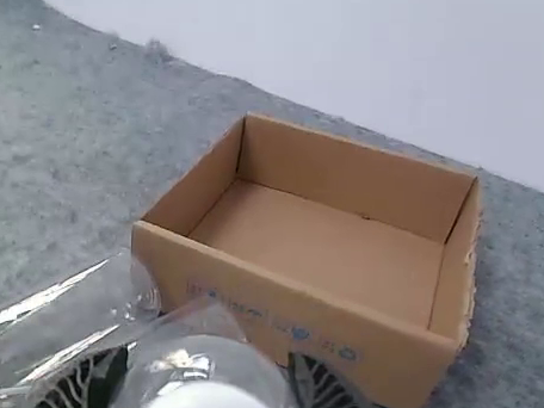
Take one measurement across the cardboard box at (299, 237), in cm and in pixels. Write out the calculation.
True size ≈ 16.6 cm
Edge pixels: (175, 185), (471, 309)
Size in the image = sqrt((471 - 175)^2 + (309 - 185)^2) = 321 px
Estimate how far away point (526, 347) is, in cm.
29.5
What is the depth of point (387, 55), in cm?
44.3
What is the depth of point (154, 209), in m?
0.28
